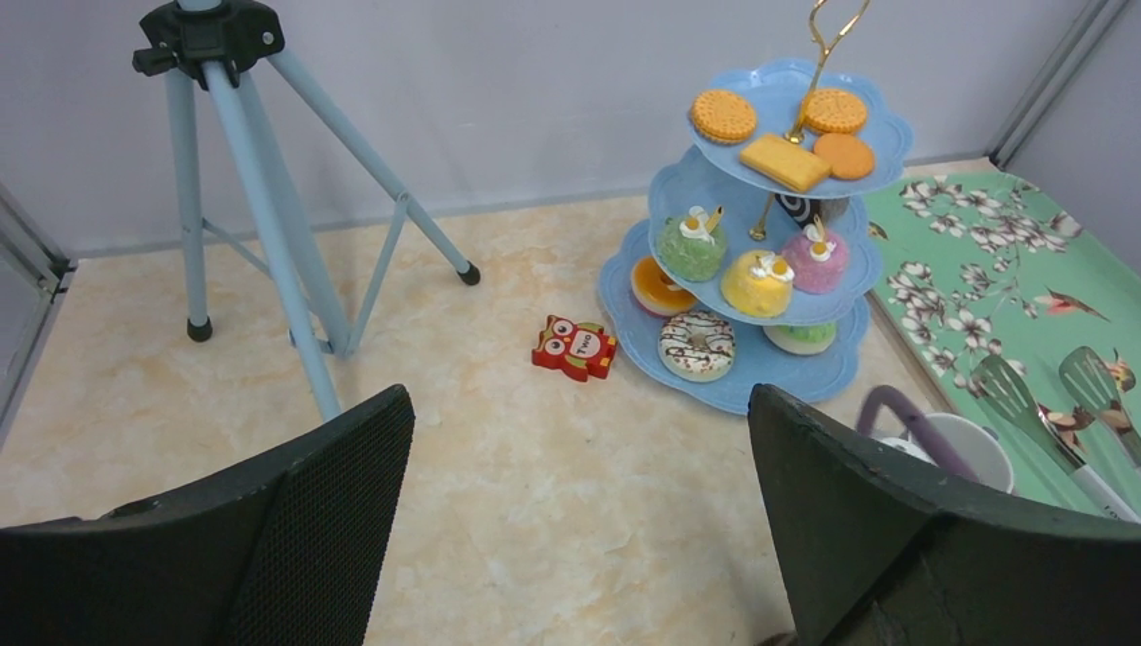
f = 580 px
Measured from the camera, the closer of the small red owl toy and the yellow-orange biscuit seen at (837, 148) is the yellow-orange biscuit.
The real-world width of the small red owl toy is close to 0.070 m.
